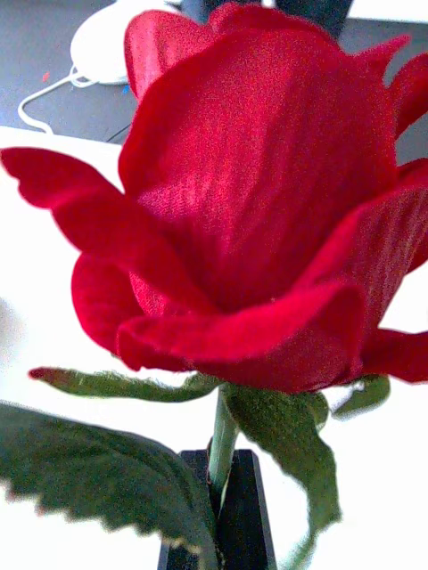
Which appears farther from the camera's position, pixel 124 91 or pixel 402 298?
pixel 124 91

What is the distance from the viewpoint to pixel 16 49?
1.818m

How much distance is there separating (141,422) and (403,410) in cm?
20.9

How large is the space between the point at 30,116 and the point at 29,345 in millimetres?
1669

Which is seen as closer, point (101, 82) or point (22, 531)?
point (22, 531)

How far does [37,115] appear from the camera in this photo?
1.607m

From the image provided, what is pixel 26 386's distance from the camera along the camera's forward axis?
1.028ft

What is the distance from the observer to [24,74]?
173.1 cm

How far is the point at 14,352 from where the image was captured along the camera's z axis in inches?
12.92

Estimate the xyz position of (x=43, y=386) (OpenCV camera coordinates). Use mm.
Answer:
(-149, 90, 311)

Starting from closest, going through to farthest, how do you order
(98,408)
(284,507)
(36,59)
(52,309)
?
(284,507)
(98,408)
(52,309)
(36,59)

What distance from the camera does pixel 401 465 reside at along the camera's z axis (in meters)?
0.256

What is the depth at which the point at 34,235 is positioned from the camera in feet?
1.247

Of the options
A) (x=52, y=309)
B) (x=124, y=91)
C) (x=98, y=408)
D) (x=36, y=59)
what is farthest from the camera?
(x=36, y=59)

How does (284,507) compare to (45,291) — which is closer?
(284,507)

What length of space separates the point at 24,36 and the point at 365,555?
8.126ft

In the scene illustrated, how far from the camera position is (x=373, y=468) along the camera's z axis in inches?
10.13

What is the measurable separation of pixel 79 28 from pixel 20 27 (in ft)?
1.185

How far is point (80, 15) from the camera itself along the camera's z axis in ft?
6.095

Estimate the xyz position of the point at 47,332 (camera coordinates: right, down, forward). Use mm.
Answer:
(-154, 44, 332)

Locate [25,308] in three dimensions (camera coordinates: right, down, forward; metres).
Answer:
(-0.182, 0.022, 0.345)

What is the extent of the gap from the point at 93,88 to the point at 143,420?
1763 millimetres

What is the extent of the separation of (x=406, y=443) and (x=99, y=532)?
24.1 cm
